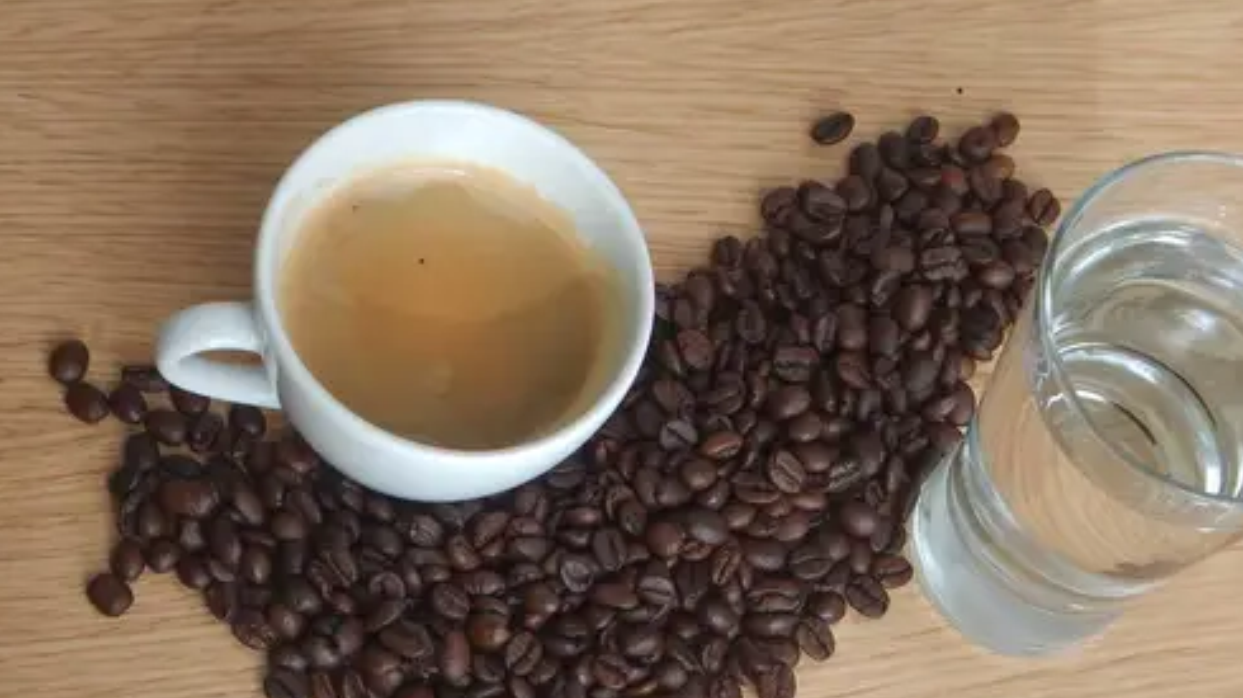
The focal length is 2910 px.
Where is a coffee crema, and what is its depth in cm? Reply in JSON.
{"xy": [450, 305], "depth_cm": 53.9}
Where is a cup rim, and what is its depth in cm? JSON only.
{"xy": [386, 435], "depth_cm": 50.2}
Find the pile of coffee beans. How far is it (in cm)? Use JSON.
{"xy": [627, 516], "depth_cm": 55.0}
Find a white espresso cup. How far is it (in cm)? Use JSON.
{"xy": [310, 394], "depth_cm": 50.1}
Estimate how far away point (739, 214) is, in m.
0.587
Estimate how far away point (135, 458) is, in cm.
54.9
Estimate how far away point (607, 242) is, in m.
0.536
